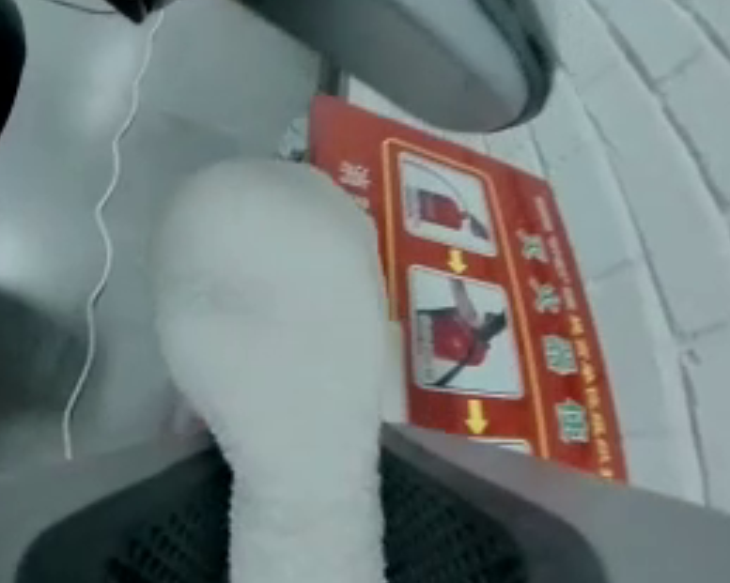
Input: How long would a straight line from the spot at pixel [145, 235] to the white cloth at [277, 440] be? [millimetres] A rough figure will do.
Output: I'd say 761 mm.
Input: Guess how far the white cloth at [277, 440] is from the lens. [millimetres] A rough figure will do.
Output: Roughly 83 mm from the viewpoint.
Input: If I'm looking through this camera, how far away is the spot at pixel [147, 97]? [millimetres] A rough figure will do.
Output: 836 mm from the camera.
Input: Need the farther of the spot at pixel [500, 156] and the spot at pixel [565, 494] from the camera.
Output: Farther: the spot at pixel [500, 156]
